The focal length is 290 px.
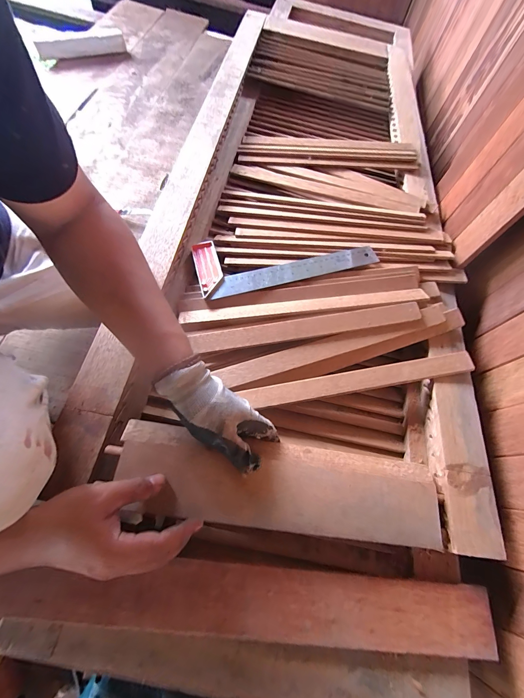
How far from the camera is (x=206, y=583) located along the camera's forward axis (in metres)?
0.312

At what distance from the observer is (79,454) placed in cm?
32.9

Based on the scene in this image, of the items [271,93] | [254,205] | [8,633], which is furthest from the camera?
[271,93]

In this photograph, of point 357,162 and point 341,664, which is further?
point 357,162

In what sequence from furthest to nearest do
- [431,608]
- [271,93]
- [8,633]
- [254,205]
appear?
1. [271,93]
2. [254,205]
3. [431,608]
4. [8,633]

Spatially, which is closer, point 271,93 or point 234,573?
point 234,573

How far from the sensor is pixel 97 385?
363 millimetres

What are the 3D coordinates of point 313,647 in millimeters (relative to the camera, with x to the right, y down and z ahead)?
(56, 321, 309)

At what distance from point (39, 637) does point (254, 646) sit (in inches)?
8.51

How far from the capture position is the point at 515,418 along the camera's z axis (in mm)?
394

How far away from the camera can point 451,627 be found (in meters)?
0.319

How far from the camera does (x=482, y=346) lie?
0.490 metres

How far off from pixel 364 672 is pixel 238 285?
49.7 centimetres

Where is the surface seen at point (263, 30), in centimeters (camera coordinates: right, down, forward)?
(0.4, -89.2, 80.5)

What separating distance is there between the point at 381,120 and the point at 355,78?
17.6 cm

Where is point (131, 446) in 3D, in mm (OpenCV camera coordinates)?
(-146, 110, 322)

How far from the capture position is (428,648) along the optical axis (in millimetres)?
311

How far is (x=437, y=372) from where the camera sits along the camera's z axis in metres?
0.422

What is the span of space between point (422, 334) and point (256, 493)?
336mm

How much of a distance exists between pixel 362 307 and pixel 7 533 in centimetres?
47.7

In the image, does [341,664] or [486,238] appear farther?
[486,238]

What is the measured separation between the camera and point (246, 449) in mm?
327

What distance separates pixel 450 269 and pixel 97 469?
604 millimetres
